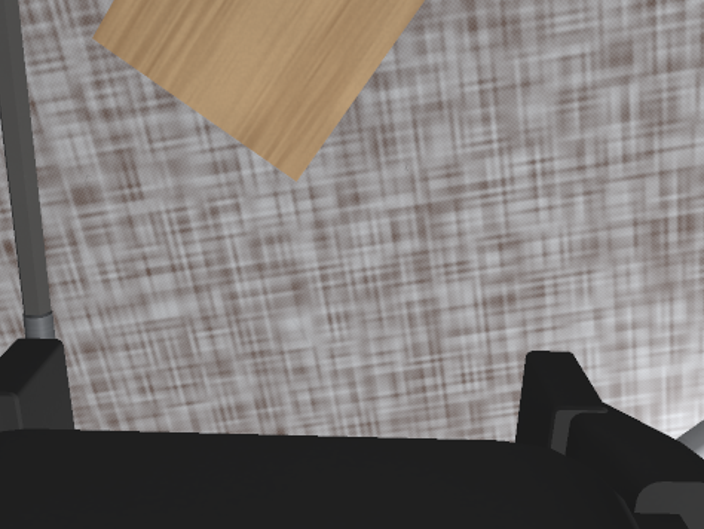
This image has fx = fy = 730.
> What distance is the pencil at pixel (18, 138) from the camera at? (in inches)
About 8.9 inches
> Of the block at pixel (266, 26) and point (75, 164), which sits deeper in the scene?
Point (75, 164)
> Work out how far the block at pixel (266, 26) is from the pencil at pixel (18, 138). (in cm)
About 10.2 centimeters
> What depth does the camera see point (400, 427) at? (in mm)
About 270 millimeters
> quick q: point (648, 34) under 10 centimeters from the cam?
No
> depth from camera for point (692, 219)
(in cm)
About 24.5 centimeters
